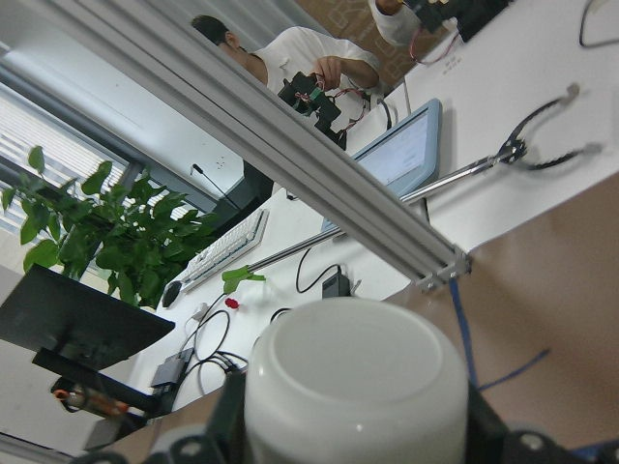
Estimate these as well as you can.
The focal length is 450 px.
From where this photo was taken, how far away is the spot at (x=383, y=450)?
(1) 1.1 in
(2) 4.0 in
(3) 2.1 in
2
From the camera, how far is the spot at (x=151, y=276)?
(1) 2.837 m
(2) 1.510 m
1
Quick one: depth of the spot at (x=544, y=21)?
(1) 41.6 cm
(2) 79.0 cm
2
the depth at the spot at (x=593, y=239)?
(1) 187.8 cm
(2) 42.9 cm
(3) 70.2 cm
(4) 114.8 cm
2
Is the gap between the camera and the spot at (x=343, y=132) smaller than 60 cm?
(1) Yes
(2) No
2
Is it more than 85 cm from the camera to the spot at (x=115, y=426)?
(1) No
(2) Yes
2
